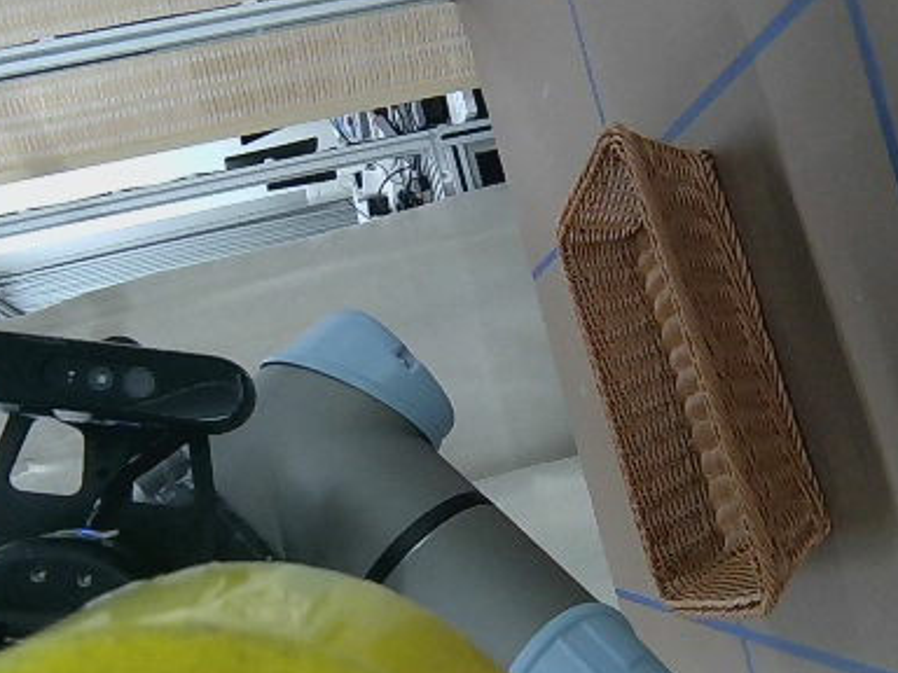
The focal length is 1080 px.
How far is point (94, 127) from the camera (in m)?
1.747
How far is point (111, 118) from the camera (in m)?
1.746
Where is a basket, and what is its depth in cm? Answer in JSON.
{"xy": [681, 407], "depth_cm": 88.9}
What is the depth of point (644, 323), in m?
0.904
